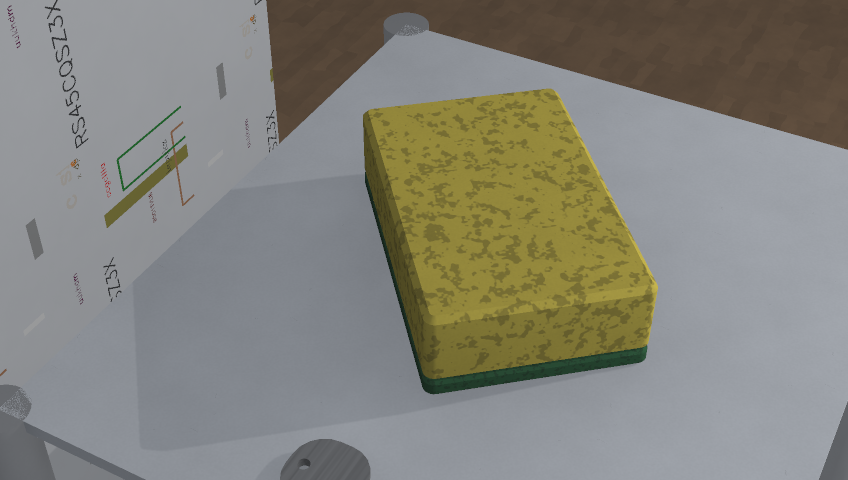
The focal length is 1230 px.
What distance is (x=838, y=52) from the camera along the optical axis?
2391 mm

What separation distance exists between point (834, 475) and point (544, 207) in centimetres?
25.9

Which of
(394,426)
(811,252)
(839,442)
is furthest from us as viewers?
(839,442)

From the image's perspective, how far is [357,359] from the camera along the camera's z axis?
0.40 meters

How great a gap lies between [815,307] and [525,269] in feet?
0.35

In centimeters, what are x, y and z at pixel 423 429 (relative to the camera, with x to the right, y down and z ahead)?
(0.0, 5.7, 37.3)

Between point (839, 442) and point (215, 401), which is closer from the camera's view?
point (215, 401)

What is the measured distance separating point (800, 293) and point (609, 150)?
0.324 ft

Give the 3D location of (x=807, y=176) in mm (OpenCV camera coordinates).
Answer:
(146, -24, 468)

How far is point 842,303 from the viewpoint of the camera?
0.41m

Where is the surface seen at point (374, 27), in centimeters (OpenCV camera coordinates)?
(-9.9, -42.4, 245.5)

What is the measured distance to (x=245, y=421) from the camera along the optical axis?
375 millimetres

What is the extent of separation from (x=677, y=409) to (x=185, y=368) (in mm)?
155

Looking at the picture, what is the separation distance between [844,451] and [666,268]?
0.19 m

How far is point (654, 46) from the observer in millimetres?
2405

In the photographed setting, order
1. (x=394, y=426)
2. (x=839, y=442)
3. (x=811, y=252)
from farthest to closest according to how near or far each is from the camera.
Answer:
(x=839, y=442)
(x=811, y=252)
(x=394, y=426)

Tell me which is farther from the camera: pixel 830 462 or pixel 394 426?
pixel 830 462

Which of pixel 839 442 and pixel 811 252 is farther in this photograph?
pixel 839 442

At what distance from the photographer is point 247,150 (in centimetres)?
94.1

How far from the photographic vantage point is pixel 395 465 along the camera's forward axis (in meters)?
0.36

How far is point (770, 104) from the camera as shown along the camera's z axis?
2.25 m

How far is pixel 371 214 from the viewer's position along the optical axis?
450 mm

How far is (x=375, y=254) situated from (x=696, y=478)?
5.43 inches
